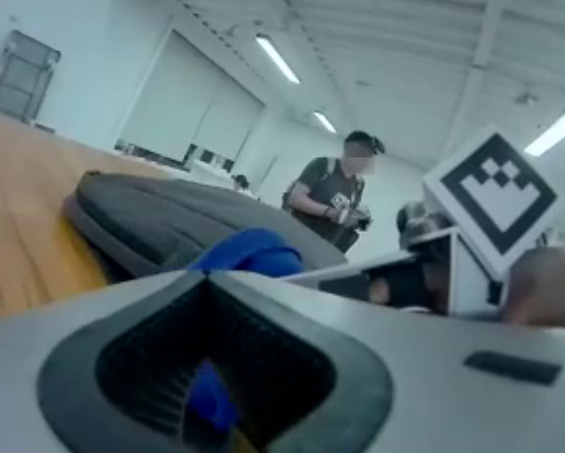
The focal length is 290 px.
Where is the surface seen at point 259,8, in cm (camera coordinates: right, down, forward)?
(-15.0, -247.4, 278.4)

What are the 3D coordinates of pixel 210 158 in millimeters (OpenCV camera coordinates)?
(-1442, -1351, 5798)

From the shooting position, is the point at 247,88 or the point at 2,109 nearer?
the point at 2,109

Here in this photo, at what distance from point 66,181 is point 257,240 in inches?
18.51

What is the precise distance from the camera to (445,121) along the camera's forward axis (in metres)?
3.882

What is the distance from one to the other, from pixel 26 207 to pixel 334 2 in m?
2.967

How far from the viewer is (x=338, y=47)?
311.3 centimetres

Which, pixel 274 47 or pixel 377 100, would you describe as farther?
pixel 377 100

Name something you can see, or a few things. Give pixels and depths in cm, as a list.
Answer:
- backpack (158, 216): 32.0 cm
- cloth (245, 253): 22.3 cm

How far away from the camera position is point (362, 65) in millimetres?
3322

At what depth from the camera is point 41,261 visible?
26.8 centimetres

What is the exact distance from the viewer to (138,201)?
1.111 ft

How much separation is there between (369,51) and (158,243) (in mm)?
3440

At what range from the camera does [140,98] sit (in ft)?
12.339

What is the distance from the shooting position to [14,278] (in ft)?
0.728

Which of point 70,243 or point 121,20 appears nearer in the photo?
point 70,243

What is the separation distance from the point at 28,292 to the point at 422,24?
2996 mm

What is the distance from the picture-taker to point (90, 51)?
2.659m
